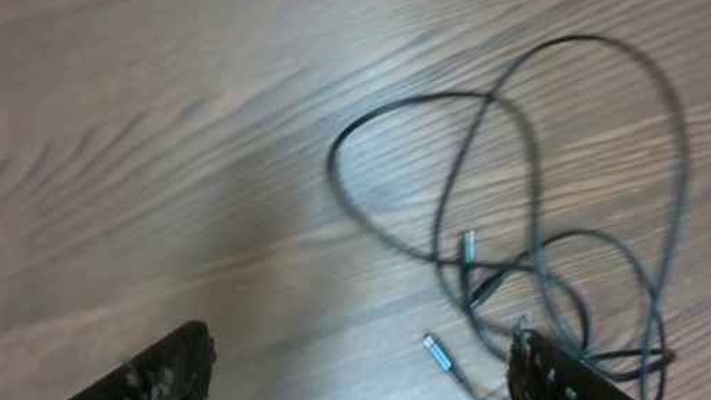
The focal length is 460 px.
<question>distance camera point column 147, row 367
Use centimetres.</question>
<answer>Approx. 7.3 cm.</answer>
<question>how far apart point column 147, row 32 and point column 492, row 365
Use centimetres.</question>
<answer>Approx. 36.8 cm.</answer>
<question>Let me know the depth of point column 77, row 353. Use centimetres.</question>
<answer>Approx. 33.7 cm.</answer>
<question>What's the depth of point column 545, row 231 in this frame? Use centimetres.</question>
<answer>Approx. 36.3 cm.</answer>
<question>How far away from the viewer does point column 147, row 32 sit? Use centimetres.</question>
<answer>Approx. 33.1 cm.</answer>
<question>Depth reading at point column 492, row 365? Use centimetres.</question>
<answer>Approx. 36.5 cm.</answer>
